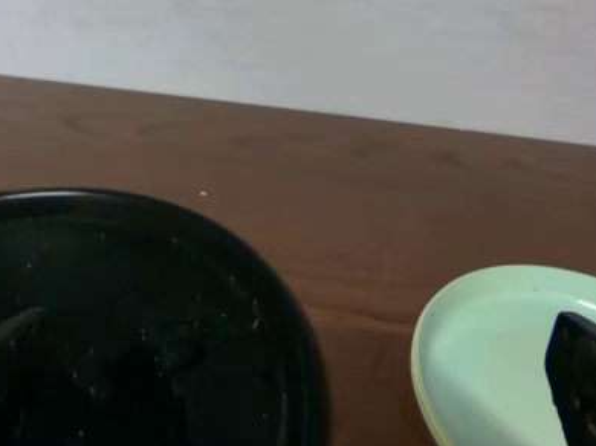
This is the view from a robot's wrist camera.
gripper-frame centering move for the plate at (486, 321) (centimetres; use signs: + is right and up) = +12, -15
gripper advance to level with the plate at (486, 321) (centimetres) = 18
